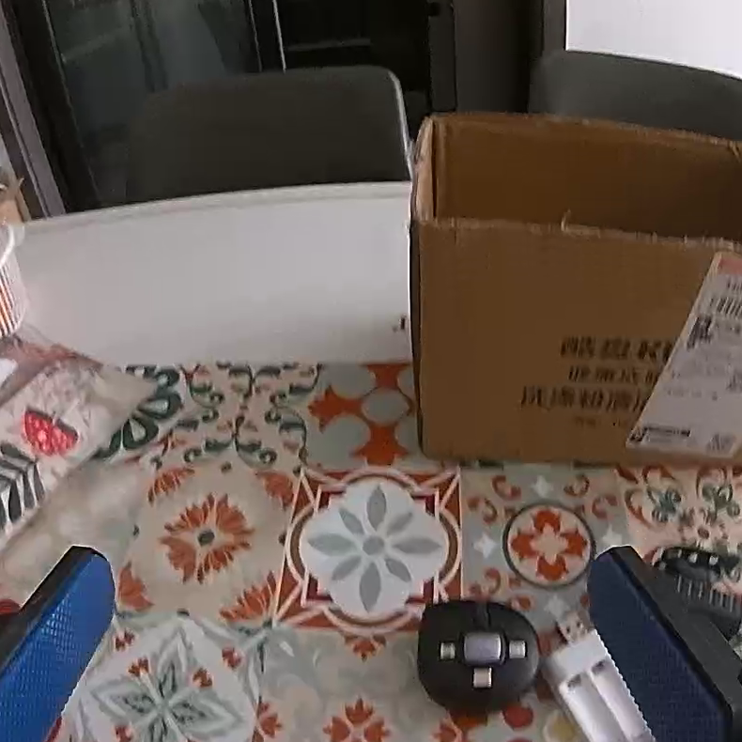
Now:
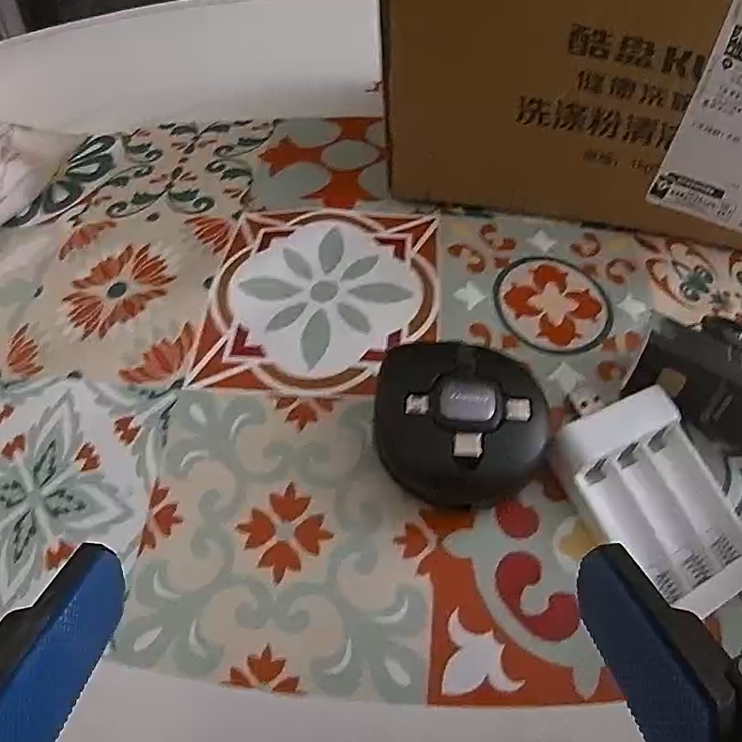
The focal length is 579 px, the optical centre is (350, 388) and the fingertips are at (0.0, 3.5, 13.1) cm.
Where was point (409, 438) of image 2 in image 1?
[442, 671]
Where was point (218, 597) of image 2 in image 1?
out of view
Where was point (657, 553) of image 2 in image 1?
[616, 733]
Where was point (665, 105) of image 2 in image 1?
[639, 381]
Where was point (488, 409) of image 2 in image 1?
[496, 652]
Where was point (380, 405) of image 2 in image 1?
[422, 650]
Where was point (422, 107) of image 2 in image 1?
[446, 391]
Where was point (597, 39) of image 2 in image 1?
[584, 345]
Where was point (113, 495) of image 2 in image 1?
[227, 707]
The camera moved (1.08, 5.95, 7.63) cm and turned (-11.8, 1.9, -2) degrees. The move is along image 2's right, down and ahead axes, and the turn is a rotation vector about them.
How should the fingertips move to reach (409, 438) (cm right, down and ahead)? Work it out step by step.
Same point in image 1: (442, 671)
Lens distortion: too large to triangulate
Estimated depth ≈ 16.4 cm
Right of the camera = (x − centre x) × depth ÷ focal length = (409 − 350) × 16.4 ÷ 579 = 1.7 cm
Down from the camera = (y − centre y) × depth ÷ focal length = (438 − 388) × 16.4 ÷ 579 = 1.4 cm
Offset = (right, down, depth) − fingertips = (1.7, 1.4, 16.4) − (0.0, 3.5, 13.1) = (1.7, -2.1, 3.3) cm
Between the fingers? no
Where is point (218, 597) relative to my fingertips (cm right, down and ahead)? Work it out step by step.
Same point in image 1: out of view, so can't triangulate
Estimated depth ≈ 16.3 cm
Right of the camera ≈ -4.0 cm
Down from the camera ≈ 6.3 cm
Offset = (right, down, depth) − fingertips = (-4.0, 6.3, 16.3) − (0.0, 3.5, 13.1) = (-4.0, 2.8, 3.2) cm
Between the fingers? no
